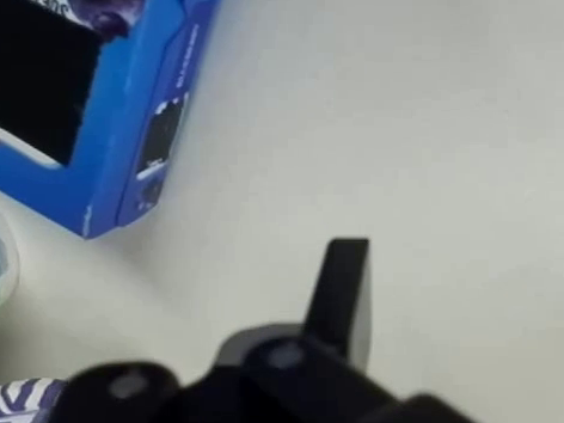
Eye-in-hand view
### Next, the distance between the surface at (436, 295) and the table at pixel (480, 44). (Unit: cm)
Roughly 8.9 cm.

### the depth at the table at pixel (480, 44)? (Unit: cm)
Roughly 26.1 cm.

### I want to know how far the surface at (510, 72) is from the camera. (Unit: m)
Roughly 0.259 m.

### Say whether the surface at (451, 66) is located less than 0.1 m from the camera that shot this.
No.

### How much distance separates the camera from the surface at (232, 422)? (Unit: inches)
Roughly 4.5 in.

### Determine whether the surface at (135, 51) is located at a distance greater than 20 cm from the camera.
Yes.

